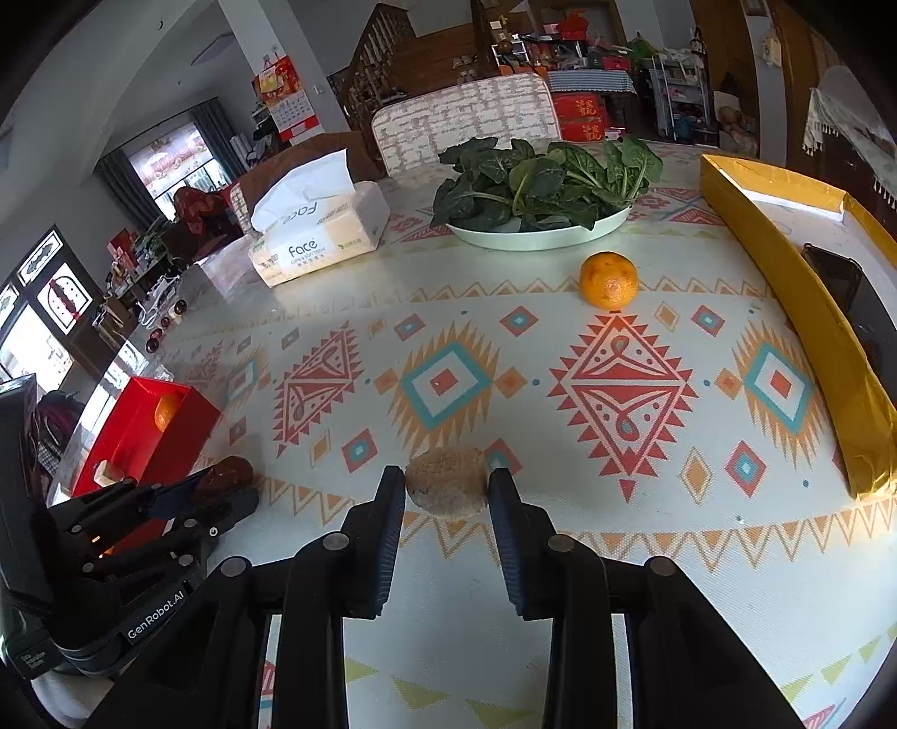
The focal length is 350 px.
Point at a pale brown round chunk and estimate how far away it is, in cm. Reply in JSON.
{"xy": [447, 487], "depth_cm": 11.6}
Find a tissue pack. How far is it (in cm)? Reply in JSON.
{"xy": [320, 236], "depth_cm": 29.4}
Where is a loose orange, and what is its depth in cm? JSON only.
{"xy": [609, 279], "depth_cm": 15.7}
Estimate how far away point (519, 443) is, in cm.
14.7
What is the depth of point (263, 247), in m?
0.305
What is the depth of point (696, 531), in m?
0.097
